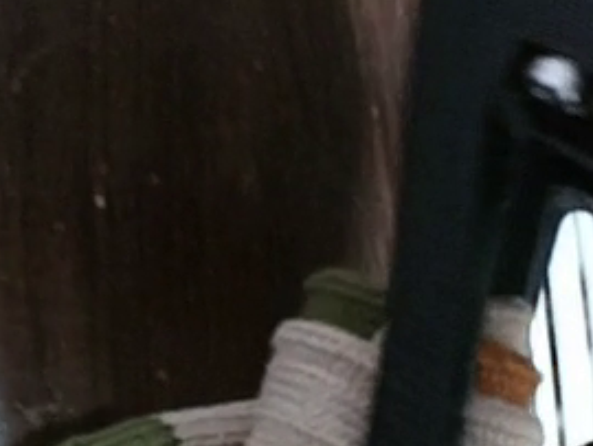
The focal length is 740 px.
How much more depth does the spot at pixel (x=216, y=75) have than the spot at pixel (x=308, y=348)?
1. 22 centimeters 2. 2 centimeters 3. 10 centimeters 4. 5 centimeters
2
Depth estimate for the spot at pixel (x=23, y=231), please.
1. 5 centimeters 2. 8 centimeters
2
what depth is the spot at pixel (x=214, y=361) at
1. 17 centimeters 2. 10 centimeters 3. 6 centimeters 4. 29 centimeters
2
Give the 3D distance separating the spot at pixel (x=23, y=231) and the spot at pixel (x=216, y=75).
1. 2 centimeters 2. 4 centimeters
2
